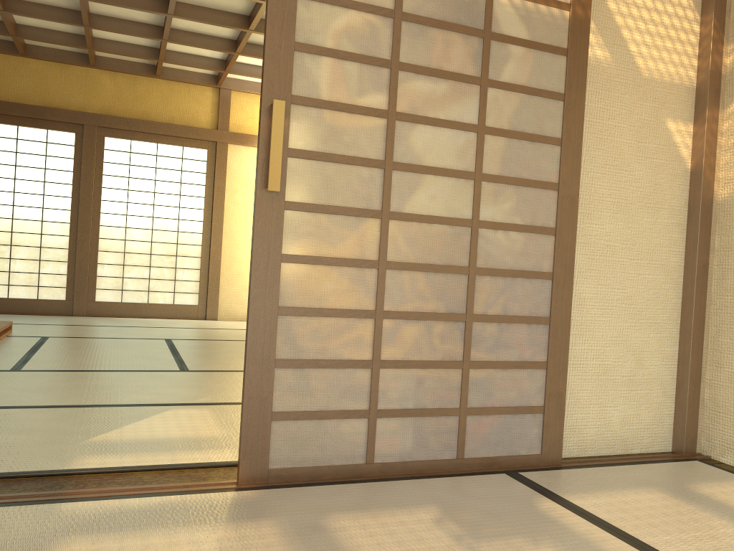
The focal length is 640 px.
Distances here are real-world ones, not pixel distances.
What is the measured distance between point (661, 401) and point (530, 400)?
80cm

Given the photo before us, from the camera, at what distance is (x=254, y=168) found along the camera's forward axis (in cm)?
813

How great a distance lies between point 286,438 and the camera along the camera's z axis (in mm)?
2193

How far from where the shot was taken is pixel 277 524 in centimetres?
182

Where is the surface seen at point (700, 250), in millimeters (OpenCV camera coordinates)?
(1520, -116, 2896)

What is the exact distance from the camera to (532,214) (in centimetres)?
253

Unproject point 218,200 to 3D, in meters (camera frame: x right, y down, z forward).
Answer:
(-1.86, -0.94, 7.94)

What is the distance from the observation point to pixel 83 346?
5051mm

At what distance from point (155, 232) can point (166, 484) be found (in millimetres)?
6088

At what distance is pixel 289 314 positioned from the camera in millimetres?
2179

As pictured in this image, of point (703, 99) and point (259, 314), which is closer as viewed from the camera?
point (259, 314)

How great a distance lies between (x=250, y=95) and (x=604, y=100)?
6081 millimetres

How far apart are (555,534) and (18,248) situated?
23.2 ft

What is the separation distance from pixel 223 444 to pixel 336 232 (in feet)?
3.37

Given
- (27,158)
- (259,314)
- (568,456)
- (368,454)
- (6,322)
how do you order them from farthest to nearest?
(27,158) > (6,322) > (568,456) > (368,454) > (259,314)

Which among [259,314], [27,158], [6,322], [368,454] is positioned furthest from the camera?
[27,158]

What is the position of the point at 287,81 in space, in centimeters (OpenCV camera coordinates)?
(-27, -66, 215)

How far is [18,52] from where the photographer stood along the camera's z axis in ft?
23.2

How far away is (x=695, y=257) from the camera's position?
2898mm

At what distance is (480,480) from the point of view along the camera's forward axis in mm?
2337

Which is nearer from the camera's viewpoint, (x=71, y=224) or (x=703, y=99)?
(x=703, y=99)

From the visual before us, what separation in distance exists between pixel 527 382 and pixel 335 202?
1.06 meters

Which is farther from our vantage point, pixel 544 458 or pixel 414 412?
pixel 544 458
